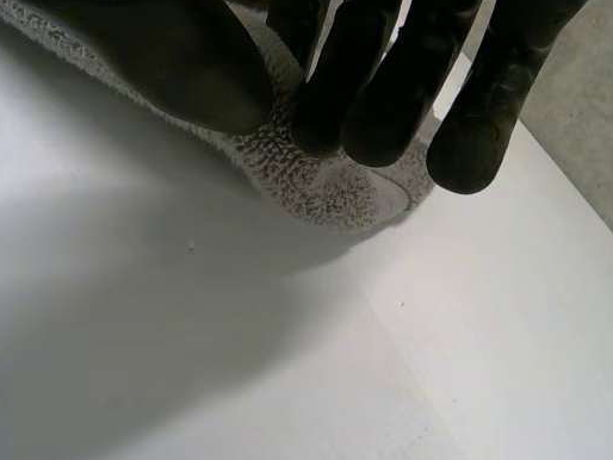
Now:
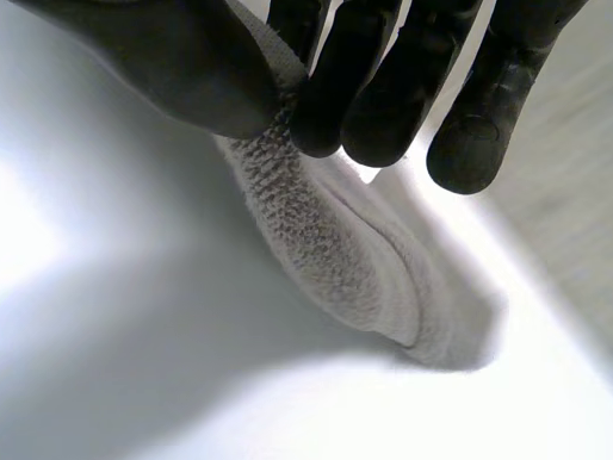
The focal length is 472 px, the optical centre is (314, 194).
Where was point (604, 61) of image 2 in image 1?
out of view
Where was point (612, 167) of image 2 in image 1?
out of view
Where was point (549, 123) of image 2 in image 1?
out of view
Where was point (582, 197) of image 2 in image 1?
out of view
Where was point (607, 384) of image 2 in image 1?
out of view
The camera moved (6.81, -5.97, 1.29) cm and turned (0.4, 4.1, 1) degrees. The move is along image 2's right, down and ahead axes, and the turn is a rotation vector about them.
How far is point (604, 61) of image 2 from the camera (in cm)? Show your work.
Match in image 1: out of view, so can't triangulate
Estimated depth ≈ 56.0 cm
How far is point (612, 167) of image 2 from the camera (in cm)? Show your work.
Match in image 1: out of view, so can't triangulate
Estimated depth ≈ 56.7 cm
